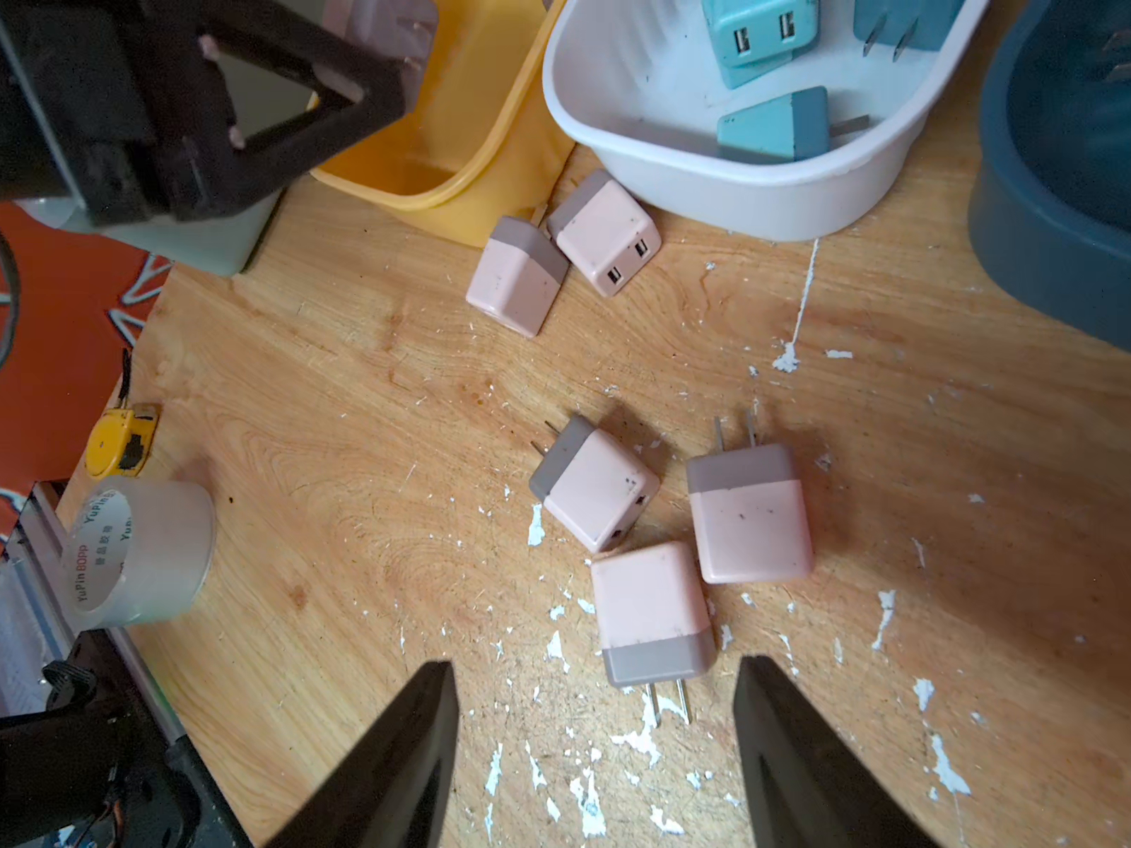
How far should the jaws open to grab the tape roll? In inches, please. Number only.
4.1
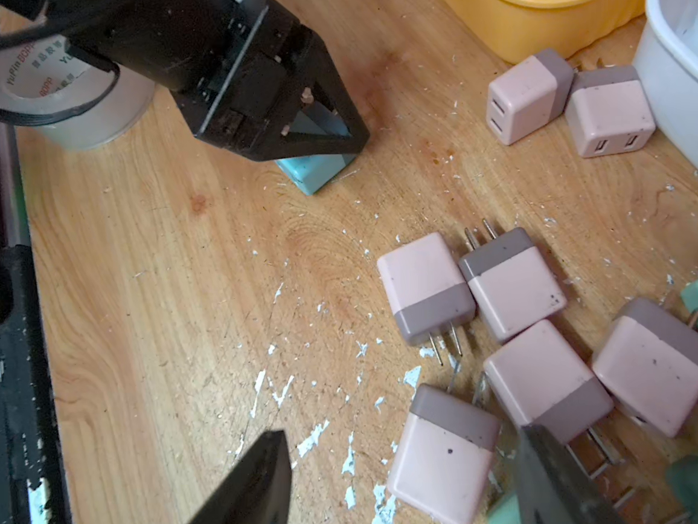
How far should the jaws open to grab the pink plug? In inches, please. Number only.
1.6
